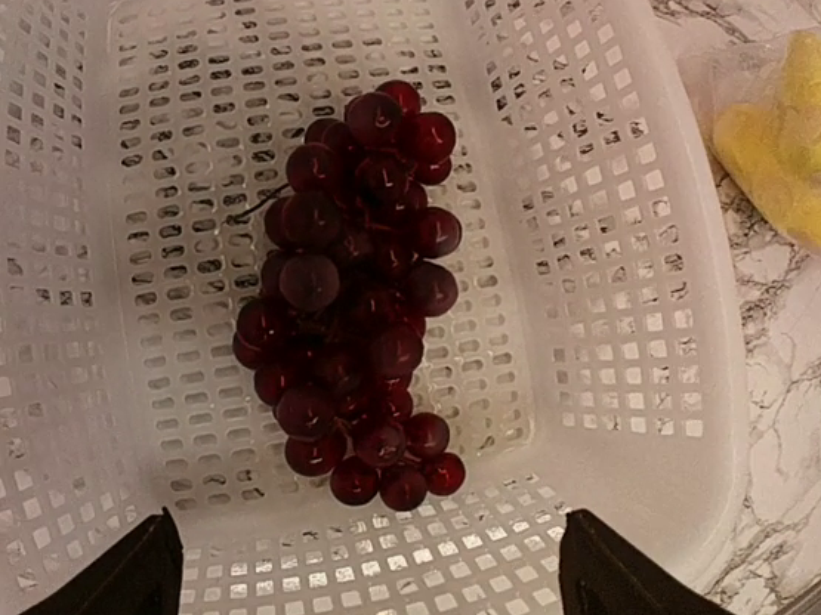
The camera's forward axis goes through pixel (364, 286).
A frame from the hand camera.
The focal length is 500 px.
(1) where's the food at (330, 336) relative to the fingertips? xyz in centimeters, axes x right, y down, z forward
Solution: (-1.3, -3.5, 8.7)
